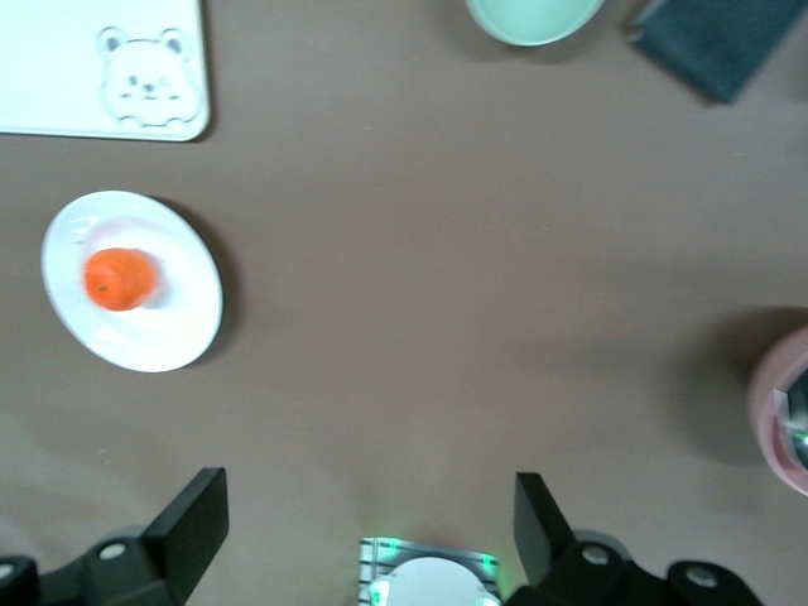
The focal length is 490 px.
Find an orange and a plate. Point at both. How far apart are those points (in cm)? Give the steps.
Orange: at (119, 274), depth ≈ 55.0 cm
Plate: at (155, 337), depth ≈ 62.5 cm
Gap in the image plane ≈ 7.7 cm
Depth gap = 62.5 - 55.0 = 7.5 cm
Total distance = √(gap in the image plane² + depth gap²) = √(7.7² + 7.5²) = 10.7 cm
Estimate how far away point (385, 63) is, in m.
0.49
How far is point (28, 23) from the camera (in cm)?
52.3
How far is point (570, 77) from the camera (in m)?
0.47
